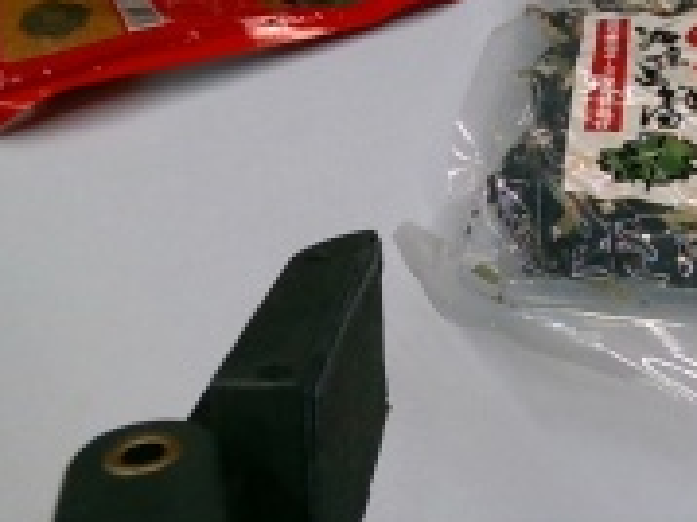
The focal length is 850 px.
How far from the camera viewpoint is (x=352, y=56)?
374mm

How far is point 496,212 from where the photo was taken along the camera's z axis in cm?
27.2

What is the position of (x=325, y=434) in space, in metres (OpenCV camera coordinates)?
(-0.002, 0.015, 0.075)

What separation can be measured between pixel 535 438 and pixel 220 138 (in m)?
0.18

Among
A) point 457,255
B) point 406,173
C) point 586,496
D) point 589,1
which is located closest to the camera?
point 586,496

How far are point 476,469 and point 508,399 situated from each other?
0.02 m

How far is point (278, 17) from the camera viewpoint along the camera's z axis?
38.4 cm

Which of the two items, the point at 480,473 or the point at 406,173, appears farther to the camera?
the point at 406,173

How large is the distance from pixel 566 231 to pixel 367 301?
0.18 m

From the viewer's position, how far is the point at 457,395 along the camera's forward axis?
0.25 meters

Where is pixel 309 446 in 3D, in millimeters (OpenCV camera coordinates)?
(-3, 16, 73)

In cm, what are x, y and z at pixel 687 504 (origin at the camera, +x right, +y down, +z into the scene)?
(8.8, 6.4, 21.0)

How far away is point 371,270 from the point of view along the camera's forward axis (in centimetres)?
9.4

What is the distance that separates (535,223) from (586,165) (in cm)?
3.1

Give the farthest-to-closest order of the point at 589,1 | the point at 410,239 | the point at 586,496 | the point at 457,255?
the point at 589,1 > the point at 410,239 > the point at 457,255 > the point at 586,496

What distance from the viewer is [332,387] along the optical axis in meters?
0.08

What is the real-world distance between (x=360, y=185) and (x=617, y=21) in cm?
13.0

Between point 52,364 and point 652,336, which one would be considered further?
point 52,364

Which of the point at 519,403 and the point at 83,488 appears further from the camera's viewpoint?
the point at 519,403

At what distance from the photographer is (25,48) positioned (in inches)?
14.49

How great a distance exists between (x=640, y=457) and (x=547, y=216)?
0.270ft

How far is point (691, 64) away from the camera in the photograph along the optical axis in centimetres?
30.9

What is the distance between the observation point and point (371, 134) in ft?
1.10
